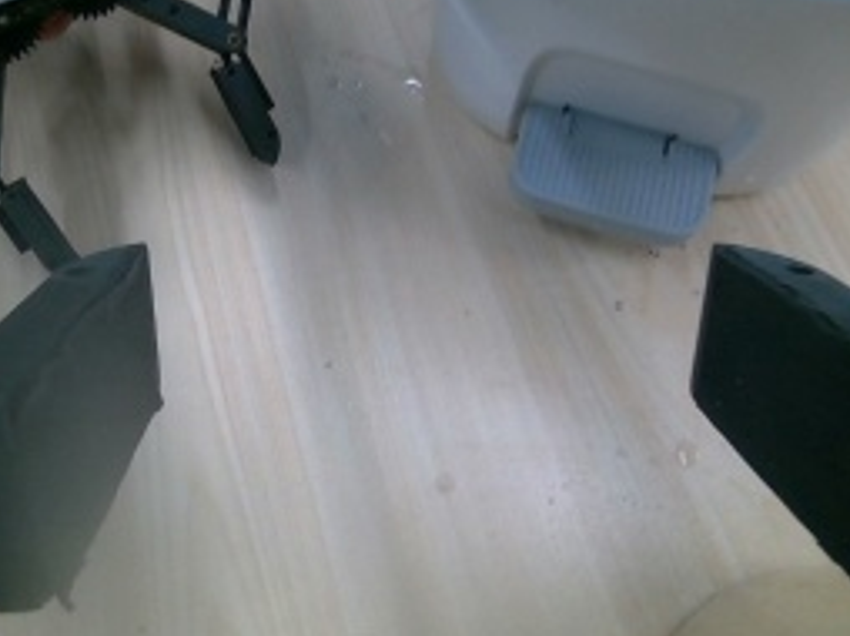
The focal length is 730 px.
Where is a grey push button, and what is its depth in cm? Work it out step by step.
Position in the image: (610, 175)
Edges: (518, 150), (708, 202)
Apparent span = sqrt((708 - 518)^2 + (202 - 150)^2) = 197 px
Real span: about 6.6 cm
Distance from the camera = focal length * real span / apparent span = 730 * 6.6 / 197 = 24.5 cm
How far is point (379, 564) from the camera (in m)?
0.230
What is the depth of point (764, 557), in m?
0.227
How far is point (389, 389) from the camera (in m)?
0.253
